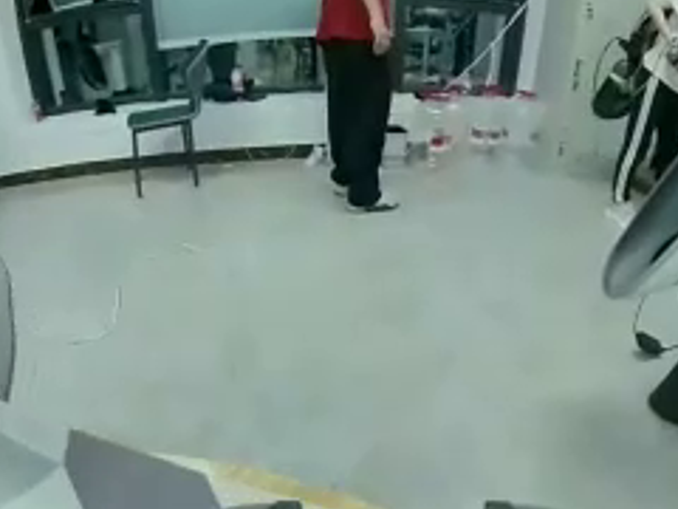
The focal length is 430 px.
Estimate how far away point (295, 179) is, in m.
2.395
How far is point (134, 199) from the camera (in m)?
2.151
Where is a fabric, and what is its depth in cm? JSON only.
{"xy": [354, 69], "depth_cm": 166.1}
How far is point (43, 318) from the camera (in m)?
1.336
